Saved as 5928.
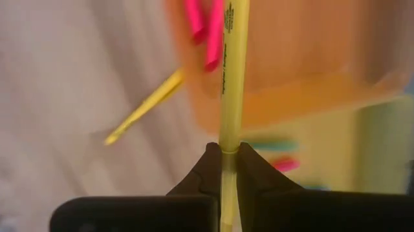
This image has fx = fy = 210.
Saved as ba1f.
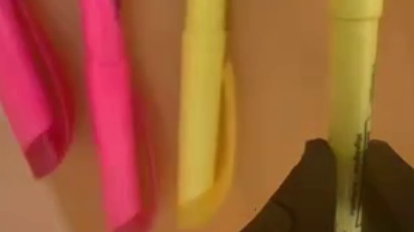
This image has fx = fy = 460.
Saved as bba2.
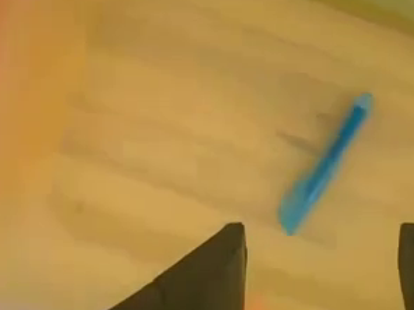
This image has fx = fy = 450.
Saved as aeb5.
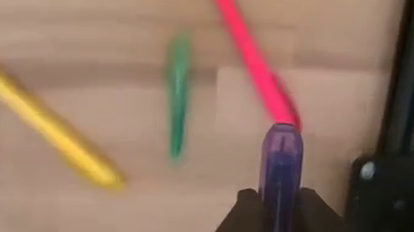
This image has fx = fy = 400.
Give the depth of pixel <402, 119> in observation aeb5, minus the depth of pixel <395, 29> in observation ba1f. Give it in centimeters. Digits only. 12.7
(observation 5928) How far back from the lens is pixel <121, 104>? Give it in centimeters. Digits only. 24.6
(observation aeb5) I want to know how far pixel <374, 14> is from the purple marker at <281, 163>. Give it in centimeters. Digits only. 19.2
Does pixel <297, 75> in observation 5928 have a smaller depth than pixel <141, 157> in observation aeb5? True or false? true
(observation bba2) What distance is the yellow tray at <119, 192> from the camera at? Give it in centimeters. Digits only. 26.8
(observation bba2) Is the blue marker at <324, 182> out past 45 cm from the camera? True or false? false
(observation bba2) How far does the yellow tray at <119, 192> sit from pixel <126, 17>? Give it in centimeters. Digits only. 9.6
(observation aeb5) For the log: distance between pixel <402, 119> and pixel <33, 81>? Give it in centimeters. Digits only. 24.2
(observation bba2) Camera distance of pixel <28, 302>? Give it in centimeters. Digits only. 28.3
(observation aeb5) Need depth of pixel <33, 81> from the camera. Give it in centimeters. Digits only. 26.5
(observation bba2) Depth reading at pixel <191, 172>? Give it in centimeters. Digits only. 26.2
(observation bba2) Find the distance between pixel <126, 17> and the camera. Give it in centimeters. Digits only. 25.4
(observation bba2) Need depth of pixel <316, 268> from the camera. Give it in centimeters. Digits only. 26.1
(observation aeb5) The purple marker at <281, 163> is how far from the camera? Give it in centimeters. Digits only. 10.0
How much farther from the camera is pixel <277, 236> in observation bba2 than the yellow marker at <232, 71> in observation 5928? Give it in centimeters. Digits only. 17.3
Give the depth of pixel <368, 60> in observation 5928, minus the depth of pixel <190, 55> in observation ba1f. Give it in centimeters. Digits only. 9.0
